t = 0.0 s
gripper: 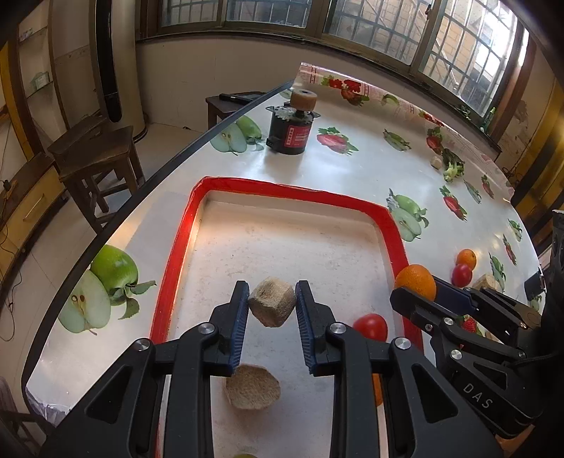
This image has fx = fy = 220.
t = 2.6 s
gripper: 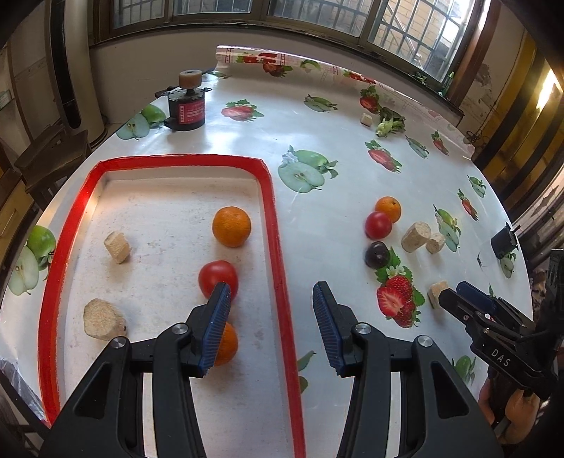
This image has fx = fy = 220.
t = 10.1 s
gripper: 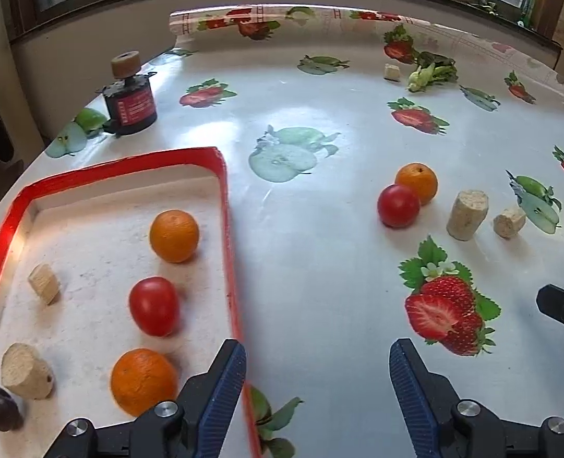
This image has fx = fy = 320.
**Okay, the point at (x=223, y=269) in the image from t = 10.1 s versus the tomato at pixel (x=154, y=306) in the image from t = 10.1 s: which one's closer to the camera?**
tomato at pixel (x=154, y=306) in the image from t = 10.1 s

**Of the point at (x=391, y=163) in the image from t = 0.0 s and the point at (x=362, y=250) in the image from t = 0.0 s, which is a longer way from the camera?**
point at (x=391, y=163) in the image from t = 0.0 s

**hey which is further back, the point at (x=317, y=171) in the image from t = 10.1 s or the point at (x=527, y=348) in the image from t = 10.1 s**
point at (x=317, y=171) in the image from t = 10.1 s

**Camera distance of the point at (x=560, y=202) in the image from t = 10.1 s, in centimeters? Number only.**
26.7

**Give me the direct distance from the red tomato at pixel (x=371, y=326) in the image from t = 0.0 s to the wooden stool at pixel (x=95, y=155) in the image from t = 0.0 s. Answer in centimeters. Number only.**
105.4

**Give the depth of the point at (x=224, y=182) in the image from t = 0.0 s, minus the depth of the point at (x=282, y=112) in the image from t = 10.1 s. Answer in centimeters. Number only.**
-14.8

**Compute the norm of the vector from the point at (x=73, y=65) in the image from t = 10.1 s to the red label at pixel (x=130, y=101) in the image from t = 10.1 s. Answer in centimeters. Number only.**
158.4

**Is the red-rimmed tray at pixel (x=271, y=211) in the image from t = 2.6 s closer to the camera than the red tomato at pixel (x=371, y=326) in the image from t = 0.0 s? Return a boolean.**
False

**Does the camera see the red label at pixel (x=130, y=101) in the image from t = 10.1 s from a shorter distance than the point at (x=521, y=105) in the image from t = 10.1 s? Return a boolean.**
True

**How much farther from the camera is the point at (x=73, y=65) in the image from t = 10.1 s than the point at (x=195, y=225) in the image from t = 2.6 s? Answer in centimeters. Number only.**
110.3

